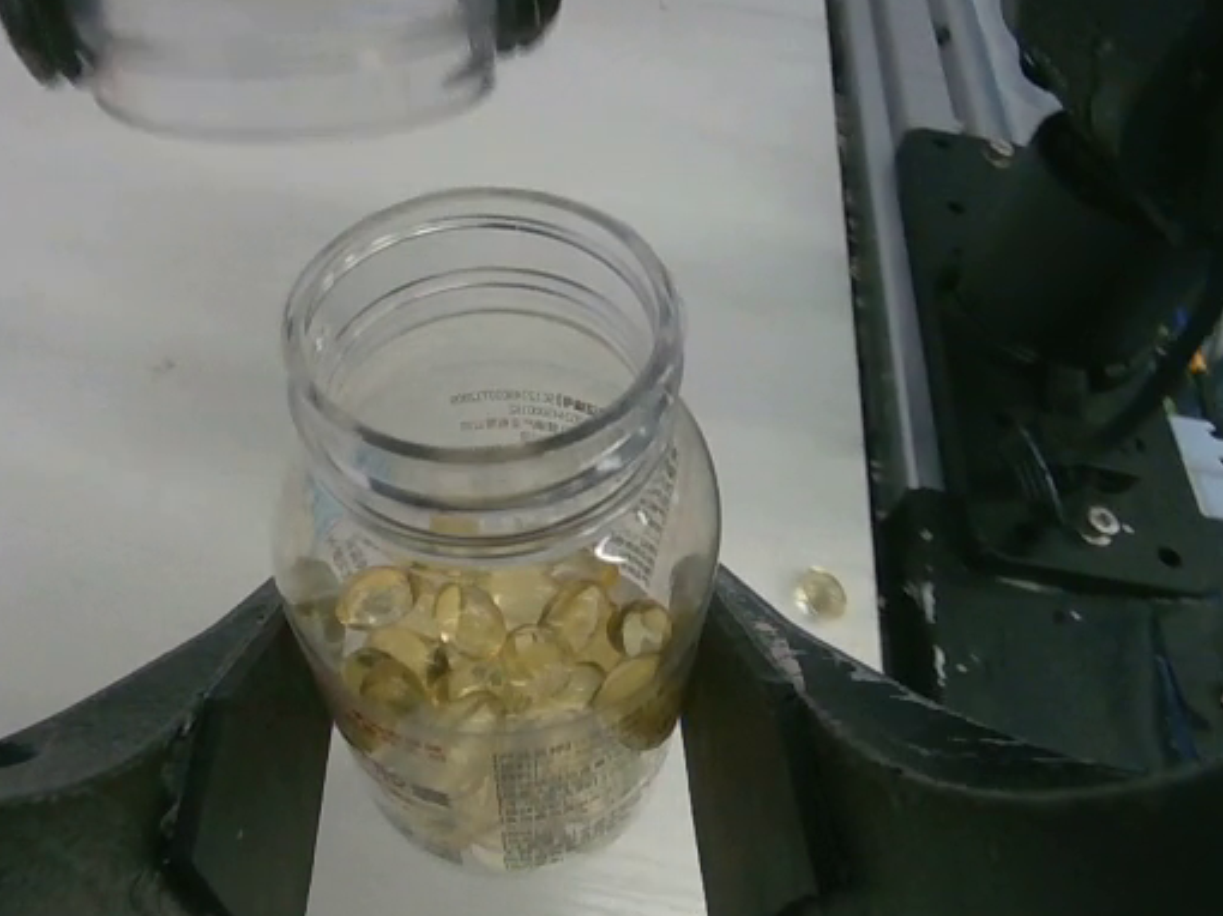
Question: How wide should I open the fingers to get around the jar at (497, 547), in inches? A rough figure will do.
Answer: Approximately 2 in.

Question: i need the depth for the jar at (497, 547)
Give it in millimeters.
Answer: Looks like 86 mm.

